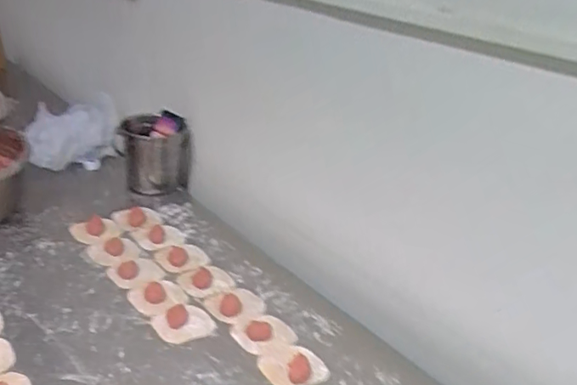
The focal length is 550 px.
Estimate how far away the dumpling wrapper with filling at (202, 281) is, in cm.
88.8
